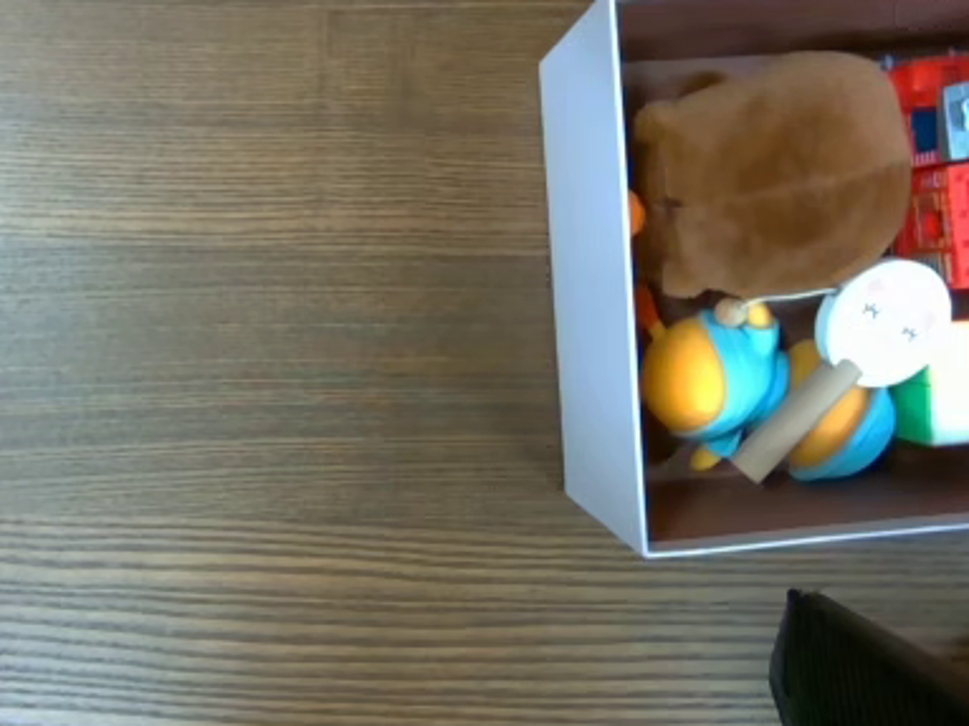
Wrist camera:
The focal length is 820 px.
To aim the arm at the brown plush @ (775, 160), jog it 0.137 m right and 0.003 m up.
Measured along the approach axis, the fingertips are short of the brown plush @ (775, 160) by 0.215 m.
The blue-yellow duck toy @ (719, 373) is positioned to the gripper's right.
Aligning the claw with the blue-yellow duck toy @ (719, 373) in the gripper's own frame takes 0.128 m right and 0.078 m down.
